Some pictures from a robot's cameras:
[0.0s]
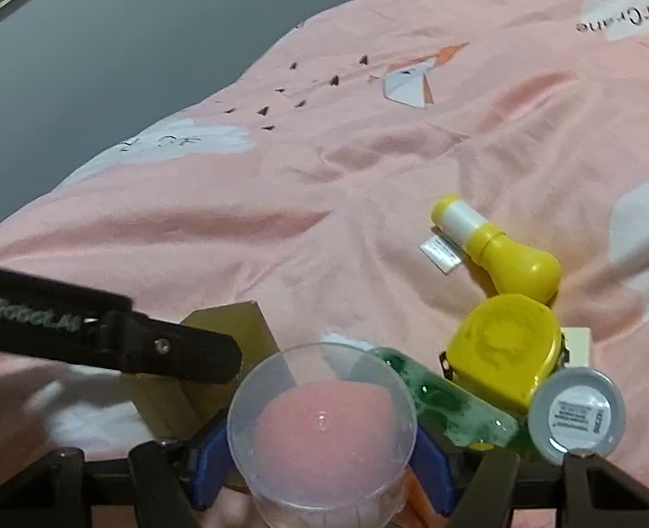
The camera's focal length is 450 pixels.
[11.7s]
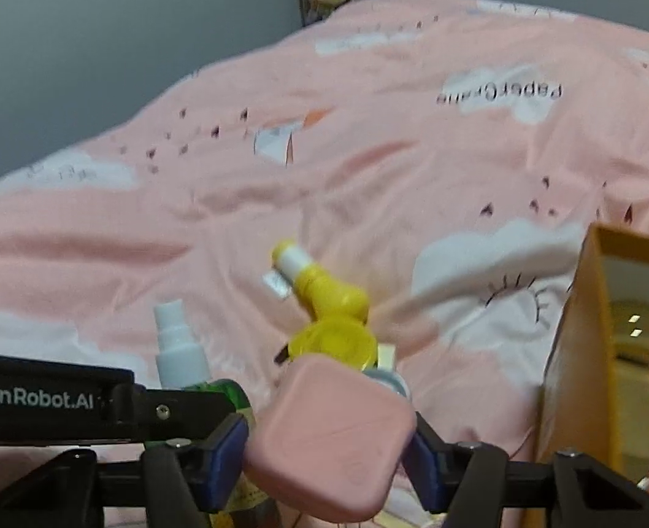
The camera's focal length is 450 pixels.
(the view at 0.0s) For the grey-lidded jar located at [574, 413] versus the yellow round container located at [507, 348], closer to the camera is the grey-lidded jar.
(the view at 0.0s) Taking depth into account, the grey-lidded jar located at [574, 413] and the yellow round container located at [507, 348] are 5 cm apart.
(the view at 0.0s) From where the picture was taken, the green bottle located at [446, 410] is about 17 cm away.
